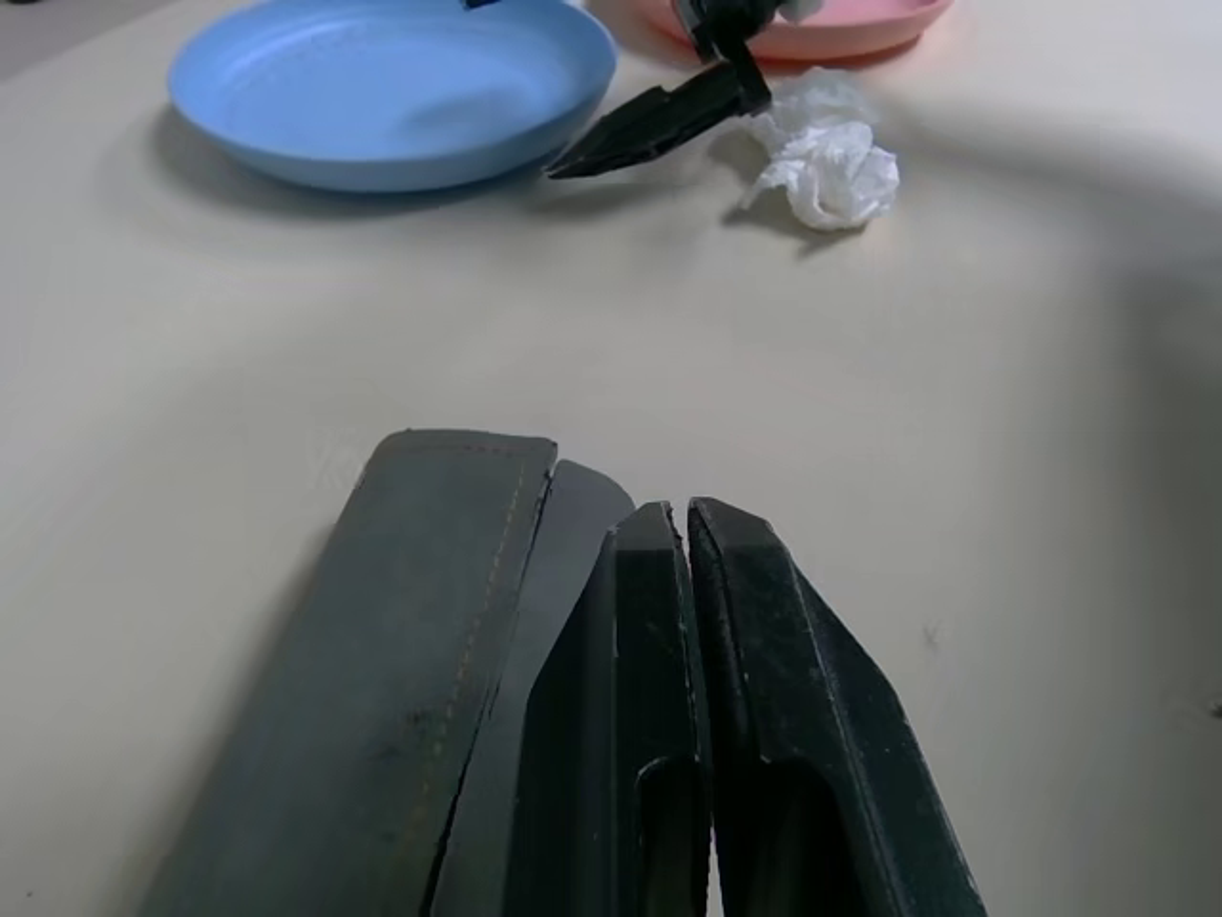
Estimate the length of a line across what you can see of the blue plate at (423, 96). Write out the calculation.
Real span ≈ 17.5 cm
Opposite edges: (172, 96), (602, 96)
Span in pixels = 602 - 172 = 430 px
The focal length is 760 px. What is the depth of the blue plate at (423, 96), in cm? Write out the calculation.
Depth = focal length · real span / span in pixels = 760 · 17.5 / 430 = 30.9 cm
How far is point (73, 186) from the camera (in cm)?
29.5
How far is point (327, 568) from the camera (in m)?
0.148
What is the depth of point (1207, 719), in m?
0.154
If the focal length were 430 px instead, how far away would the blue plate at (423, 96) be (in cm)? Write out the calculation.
Depth = focal length · real span / span in pixels = 430 · 17.5 / 430 = 17.5 cm
